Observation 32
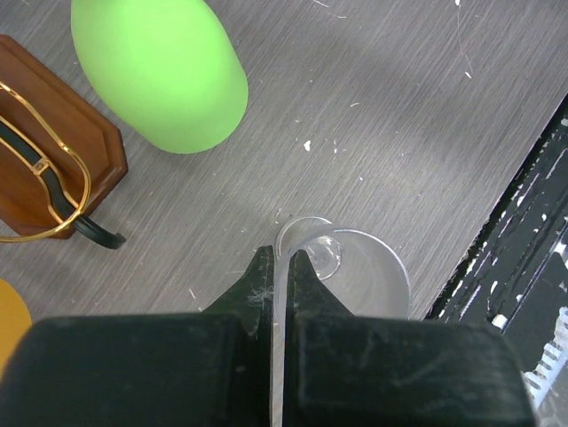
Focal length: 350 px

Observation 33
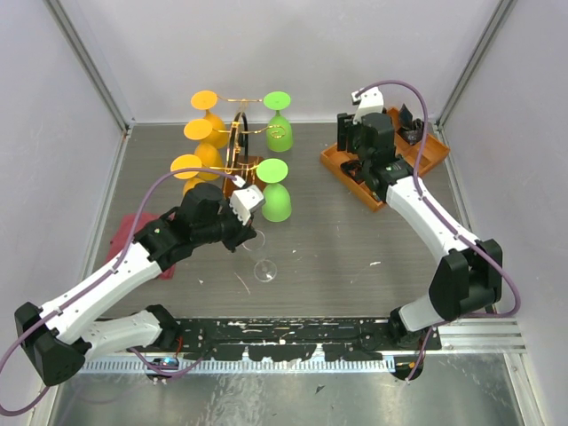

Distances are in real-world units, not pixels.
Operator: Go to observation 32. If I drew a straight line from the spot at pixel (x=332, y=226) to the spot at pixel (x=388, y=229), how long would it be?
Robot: approx 2.2in
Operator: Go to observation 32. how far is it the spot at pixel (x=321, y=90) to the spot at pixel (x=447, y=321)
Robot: I'd say 10.1in.
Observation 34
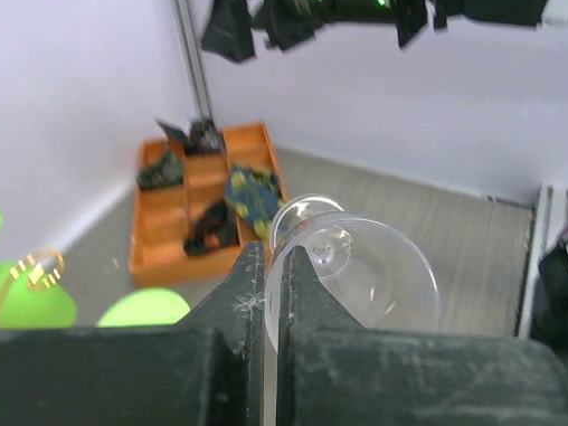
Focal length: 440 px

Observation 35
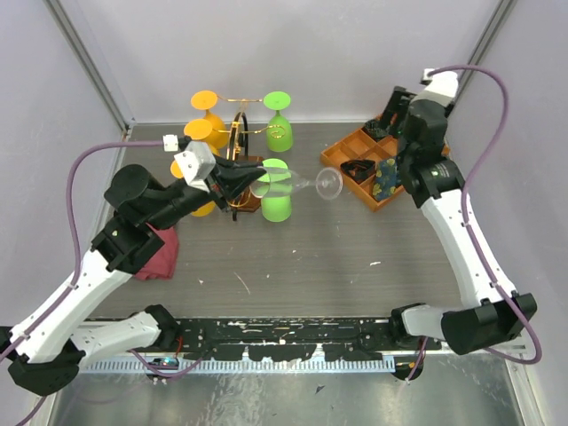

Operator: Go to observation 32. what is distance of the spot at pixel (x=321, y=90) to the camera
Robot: Looks like 14.0in.
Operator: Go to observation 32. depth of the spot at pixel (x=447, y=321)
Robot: The camera is 12.8in from the spot at pixel (x=447, y=321).
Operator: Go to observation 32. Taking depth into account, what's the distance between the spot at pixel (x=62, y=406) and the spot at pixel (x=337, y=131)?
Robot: About 13.6in.
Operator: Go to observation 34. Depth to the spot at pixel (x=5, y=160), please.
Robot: Around 25.5in.
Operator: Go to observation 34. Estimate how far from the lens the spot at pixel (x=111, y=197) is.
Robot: I'd estimate 33.5in.
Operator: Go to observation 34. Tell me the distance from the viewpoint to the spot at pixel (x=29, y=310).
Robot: It's about 18.6in away.
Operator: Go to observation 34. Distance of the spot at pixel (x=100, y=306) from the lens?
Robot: Roughly 26.3in.
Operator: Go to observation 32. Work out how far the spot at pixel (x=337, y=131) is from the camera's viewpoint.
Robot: Close to 13.9in.
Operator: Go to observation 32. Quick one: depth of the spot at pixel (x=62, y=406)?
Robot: Looks like 1.1in.
